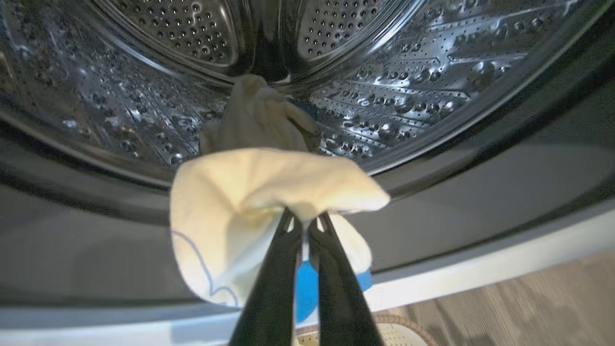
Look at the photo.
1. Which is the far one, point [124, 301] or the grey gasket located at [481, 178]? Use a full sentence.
Ranking point [124, 301] and the grey gasket located at [481, 178] by depth, the farther comes out as the grey gasket located at [481, 178].
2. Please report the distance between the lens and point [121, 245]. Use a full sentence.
Looking through the camera, point [121, 245] is about 13.5 cm away.
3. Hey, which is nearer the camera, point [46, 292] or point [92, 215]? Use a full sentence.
The nearer to the camera, of point [46, 292] and point [92, 215], is point [46, 292].
